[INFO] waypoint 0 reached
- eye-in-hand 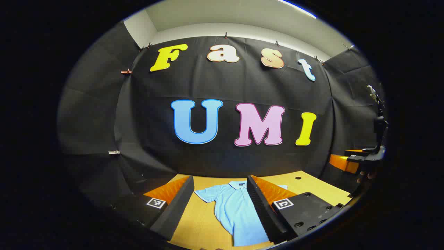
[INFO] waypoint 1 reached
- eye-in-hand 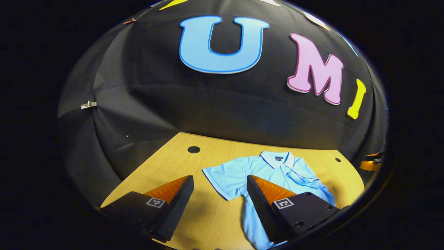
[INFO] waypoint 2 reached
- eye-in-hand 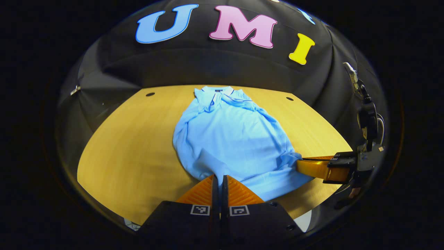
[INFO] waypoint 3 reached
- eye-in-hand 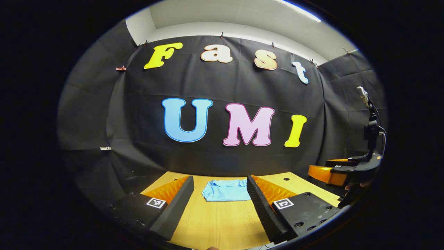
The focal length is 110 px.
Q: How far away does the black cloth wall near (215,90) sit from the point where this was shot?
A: 69.7 cm.
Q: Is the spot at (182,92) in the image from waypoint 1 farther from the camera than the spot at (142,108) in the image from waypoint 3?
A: No.
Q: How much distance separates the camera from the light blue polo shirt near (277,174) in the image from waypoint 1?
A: 33.6 cm.
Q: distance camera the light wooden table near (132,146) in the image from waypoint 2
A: 22.2 cm.
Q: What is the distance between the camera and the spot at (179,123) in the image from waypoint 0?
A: 68.3 cm.
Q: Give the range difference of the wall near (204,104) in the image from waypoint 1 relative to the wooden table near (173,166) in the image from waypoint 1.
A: 10.1 cm.
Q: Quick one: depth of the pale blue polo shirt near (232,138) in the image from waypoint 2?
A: 27.9 cm.
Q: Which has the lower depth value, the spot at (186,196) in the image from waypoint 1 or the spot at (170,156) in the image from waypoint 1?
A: The spot at (186,196) in the image from waypoint 1.
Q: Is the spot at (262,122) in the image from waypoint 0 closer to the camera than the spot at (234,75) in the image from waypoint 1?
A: No.
